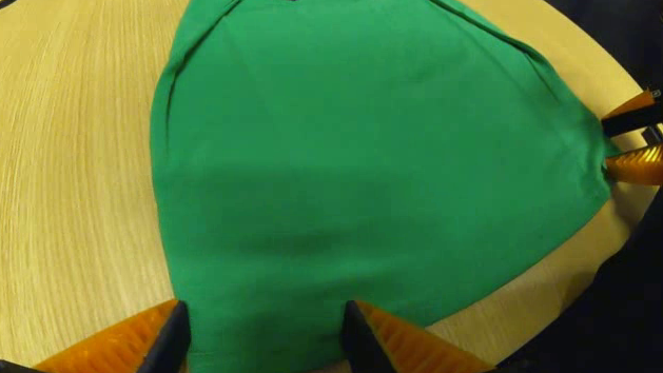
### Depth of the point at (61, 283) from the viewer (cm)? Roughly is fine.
12

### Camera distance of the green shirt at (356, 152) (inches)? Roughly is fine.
7

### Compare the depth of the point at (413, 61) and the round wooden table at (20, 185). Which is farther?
point at (413, 61)

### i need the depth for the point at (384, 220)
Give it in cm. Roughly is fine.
16

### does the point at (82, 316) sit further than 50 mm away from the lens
yep

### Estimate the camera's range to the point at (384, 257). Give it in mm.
154

